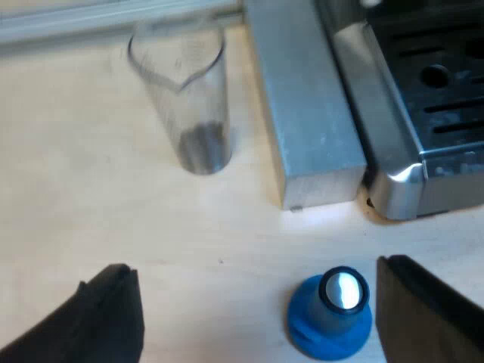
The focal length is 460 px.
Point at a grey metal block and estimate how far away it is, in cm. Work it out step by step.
Position in the image: (306, 113)
Edge pixels: (266, 106), (343, 91)
Apparent size = √((343 - 266)² + (106 - 91)²) = 78 px
Actual size ≈ 5.1 cm
Distance from the camera = focal length · actual size / apparent size = 460 · 5.1 / 78 = 30.1 cm
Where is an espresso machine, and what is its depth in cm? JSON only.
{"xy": [423, 113], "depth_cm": 28.0}
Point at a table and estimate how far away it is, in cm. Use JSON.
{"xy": [91, 212], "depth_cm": 32.0}
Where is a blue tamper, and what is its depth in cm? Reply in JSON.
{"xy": [330, 314], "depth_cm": 22.1}
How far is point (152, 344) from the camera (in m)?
0.28
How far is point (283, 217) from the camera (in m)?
0.31
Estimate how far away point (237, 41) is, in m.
0.39
